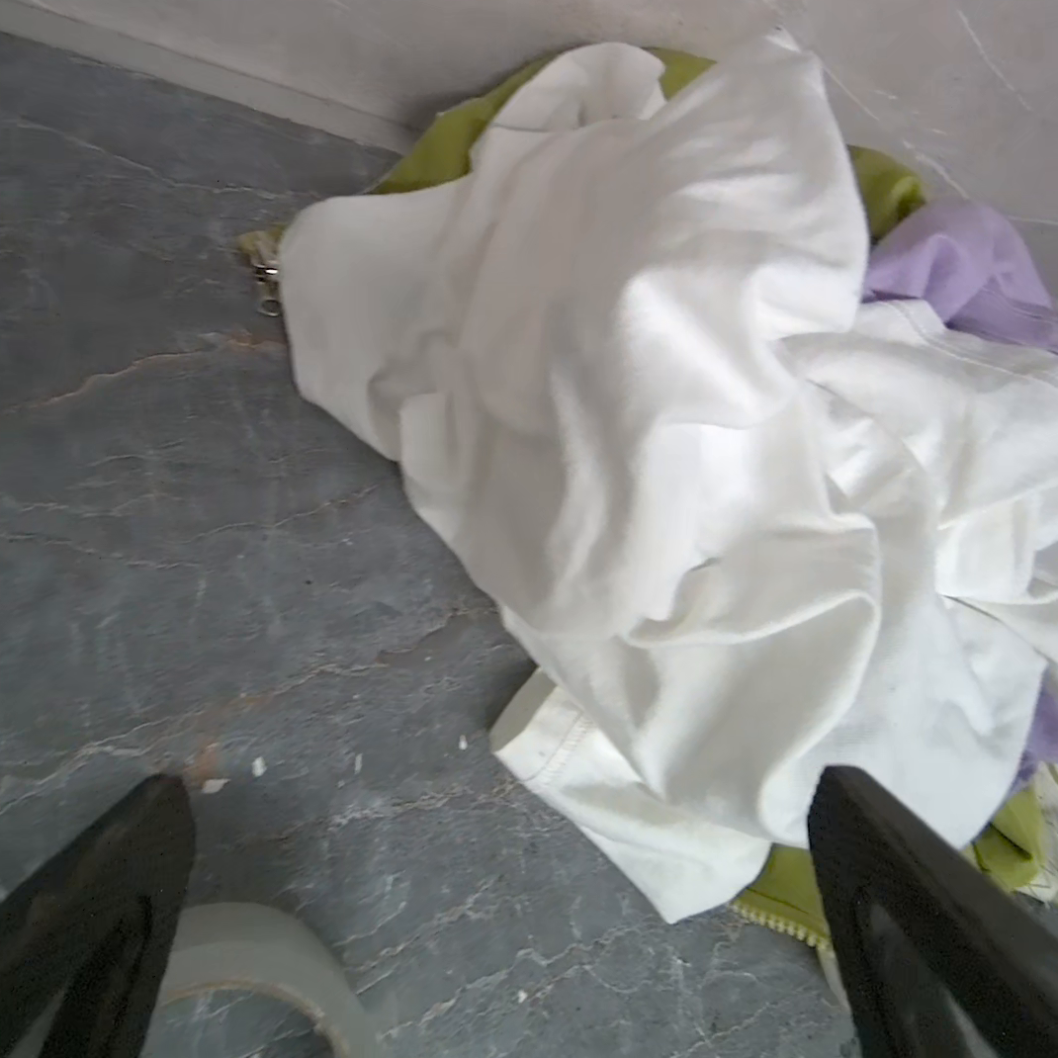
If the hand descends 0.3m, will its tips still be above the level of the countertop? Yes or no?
No
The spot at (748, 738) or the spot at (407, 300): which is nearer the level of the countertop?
The spot at (407, 300)
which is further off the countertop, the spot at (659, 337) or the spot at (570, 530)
The spot at (659, 337)
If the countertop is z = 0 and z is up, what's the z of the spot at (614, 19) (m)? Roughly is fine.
0.07m
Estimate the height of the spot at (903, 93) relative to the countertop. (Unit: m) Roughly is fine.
0.09m
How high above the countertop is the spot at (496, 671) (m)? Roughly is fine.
0.00m
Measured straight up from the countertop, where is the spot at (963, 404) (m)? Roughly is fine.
0.13m
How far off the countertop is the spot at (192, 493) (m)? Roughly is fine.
0.00m
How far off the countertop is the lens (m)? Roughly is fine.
0.26m
